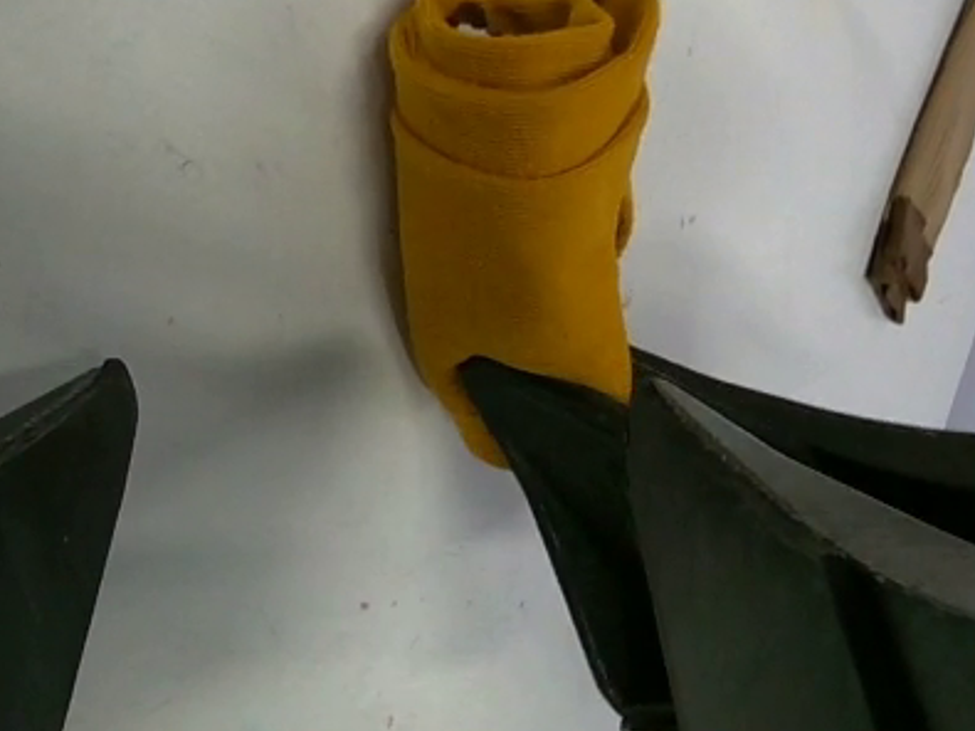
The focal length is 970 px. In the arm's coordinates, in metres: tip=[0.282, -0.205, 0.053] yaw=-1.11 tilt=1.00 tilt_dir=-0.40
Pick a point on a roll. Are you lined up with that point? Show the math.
Roll: at (524, 176)
Going straight down, the gripper lands at: (205, 329)
Error right in the image ~ 0.043 m
Error up in the image ~ 0.028 m
Image right, in the arm's axes = (cos(yaw), sin(yaw)) = (cos(-1.11), sin(-1.11)) = (0.445, -0.896)
Image up, in the arm's axes = (-sin(yaw), cos(yaw)) = (0.896, 0.445)
Move = error right * image right + error up * image up = 0.043 * (0.445, -0.896) + 0.028 * (0.896, 0.445) = (0.044, -0.026) m
Goal = tip + move = (0.282, -0.205) + (0.044, -0.026) = (0.326, -0.231) m
Distance to move = sqrt(0.044**2 + (-0.026)**2) = 0.051 m
Lined up (within 0.02 m)? 0.051 >= 0.02, so no
